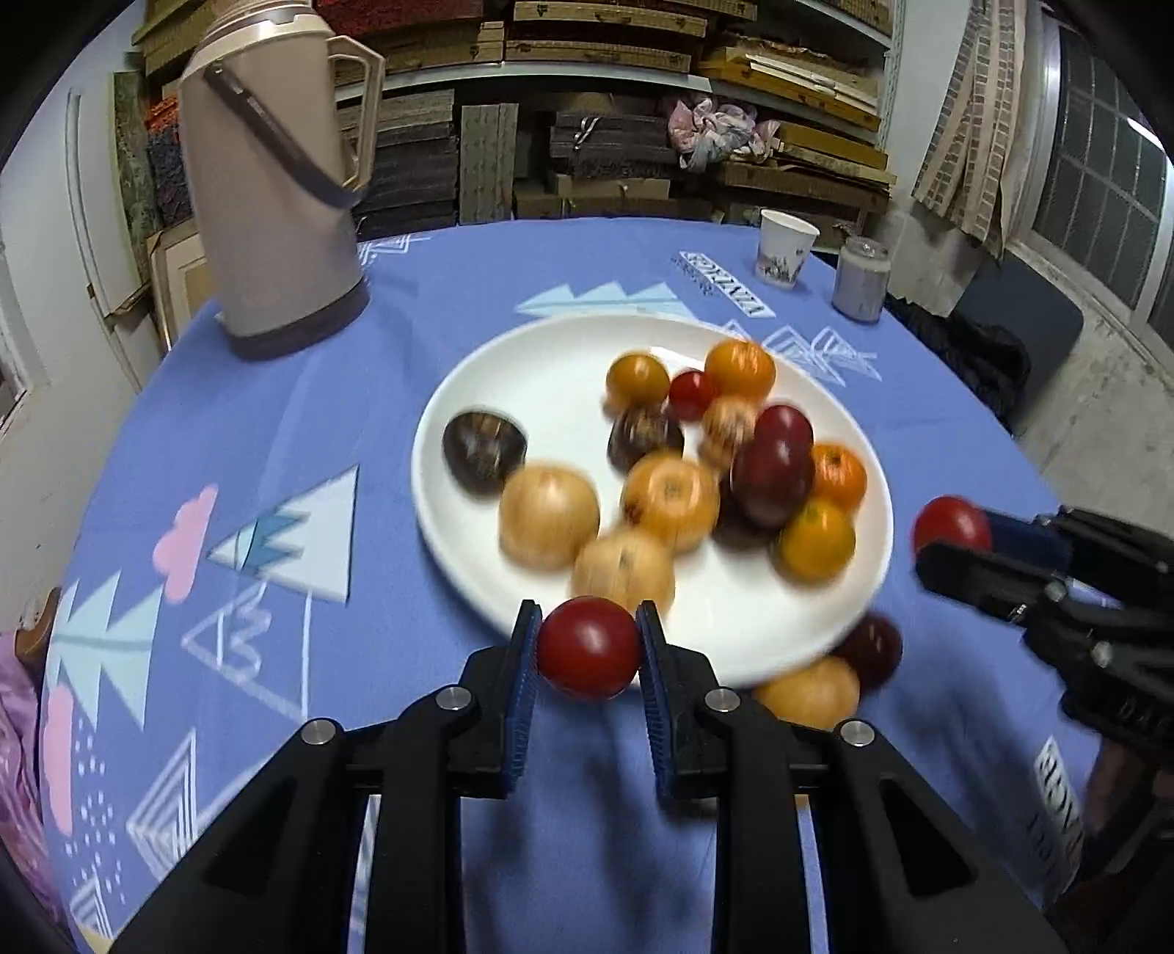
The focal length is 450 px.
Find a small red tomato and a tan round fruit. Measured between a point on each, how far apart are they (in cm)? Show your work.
Small red tomato: at (588, 643), depth ≈ 10.5 cm
Tan round fruit: at (548, 511), depth ≈ 18.3 cm
Gap in the image plane ≈ 3.4 cm
Depth gap = 18.3 − 10.5 = 7.8 cm
Distance = √(gap in the image plane² + depth gap²) = √(3.4² + 7.8²) = 8.5 cm
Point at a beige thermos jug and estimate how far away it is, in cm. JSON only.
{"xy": [275, 180], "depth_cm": 21.9}
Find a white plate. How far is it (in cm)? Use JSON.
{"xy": [756, 624], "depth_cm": 19.1}
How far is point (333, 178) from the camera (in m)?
0.25
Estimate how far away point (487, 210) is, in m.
1.14
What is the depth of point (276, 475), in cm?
24.0
